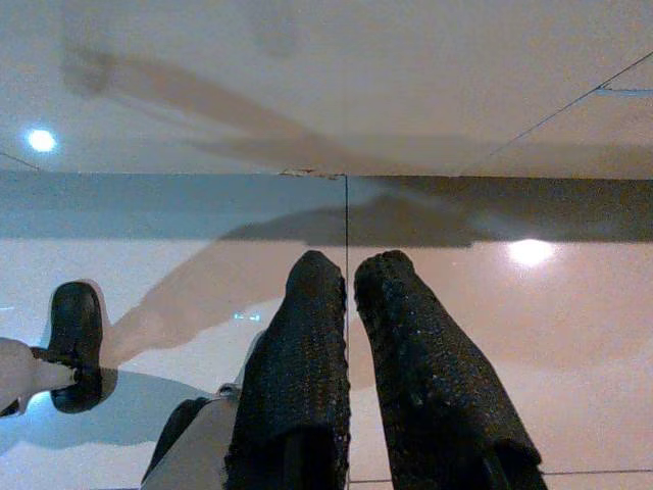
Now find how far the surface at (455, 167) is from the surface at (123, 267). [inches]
21.0 in
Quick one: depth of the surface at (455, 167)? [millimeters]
597 mm
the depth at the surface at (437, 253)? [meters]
0.652 m
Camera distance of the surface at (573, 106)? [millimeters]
364 mm
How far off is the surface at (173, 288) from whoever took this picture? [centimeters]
63.6 cm
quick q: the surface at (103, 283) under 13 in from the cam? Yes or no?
no
